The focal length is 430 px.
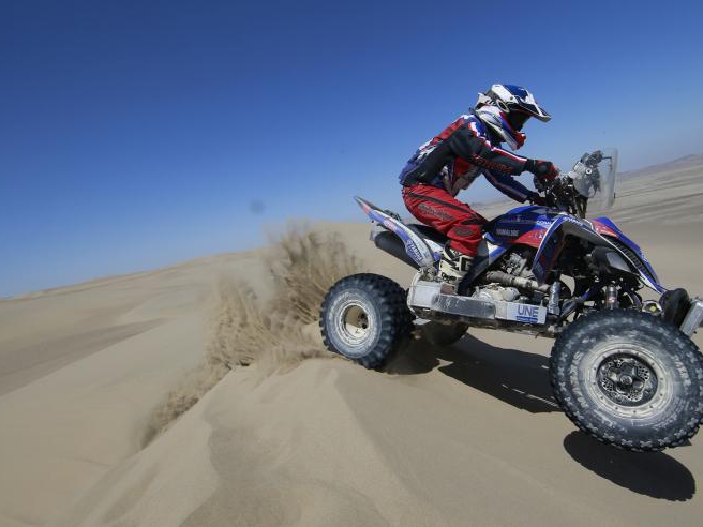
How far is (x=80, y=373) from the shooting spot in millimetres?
8148

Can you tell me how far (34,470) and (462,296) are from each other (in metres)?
4.89

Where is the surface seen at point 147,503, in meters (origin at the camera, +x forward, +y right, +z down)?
(2.46, -1.13, 1.34)

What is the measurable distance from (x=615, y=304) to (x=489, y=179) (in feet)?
5.34

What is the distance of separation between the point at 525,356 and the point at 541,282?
78.7 inches

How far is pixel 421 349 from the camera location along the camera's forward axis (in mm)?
4423

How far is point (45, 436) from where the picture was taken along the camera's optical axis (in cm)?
555

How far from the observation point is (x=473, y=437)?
9.13 ft

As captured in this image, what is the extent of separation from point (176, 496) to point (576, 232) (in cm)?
309

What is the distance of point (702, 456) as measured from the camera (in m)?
2.92

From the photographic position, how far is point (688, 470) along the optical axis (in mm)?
2703

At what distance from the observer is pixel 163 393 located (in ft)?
20.4

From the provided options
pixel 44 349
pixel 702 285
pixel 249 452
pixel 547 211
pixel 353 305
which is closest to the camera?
pixel 249 452

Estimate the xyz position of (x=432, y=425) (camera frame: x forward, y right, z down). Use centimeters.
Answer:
(286, 55, 110)

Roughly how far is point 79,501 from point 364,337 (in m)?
2.55

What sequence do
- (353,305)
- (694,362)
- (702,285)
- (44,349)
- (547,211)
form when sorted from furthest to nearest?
(44,349) → (702,285) → (353,305) → (547,211) → (694,362)

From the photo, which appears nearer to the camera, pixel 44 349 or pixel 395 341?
pixel 395 341

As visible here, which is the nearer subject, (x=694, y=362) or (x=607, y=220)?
(x=694, y=362)

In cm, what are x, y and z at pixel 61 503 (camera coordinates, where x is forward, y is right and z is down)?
(418, -271, 226)

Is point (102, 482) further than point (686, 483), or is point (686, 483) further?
point (102, 482)

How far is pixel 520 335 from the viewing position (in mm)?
6074

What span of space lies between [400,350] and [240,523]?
7.94 feet

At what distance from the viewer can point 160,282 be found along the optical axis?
80.8 ft
